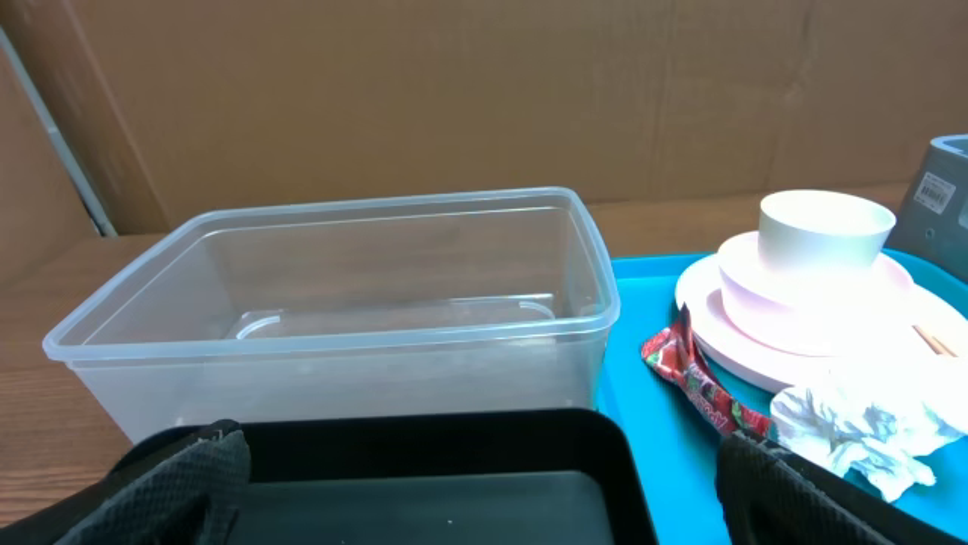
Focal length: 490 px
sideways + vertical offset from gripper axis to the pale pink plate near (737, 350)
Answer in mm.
Move 166 millimetres right and 114 millimetres down.
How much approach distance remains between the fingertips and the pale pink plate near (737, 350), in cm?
Roughly 19.6 centimetres ahead of the tips.
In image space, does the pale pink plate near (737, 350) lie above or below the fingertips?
In the image, the pale pink plate near (737, 350) is above the fingertips.
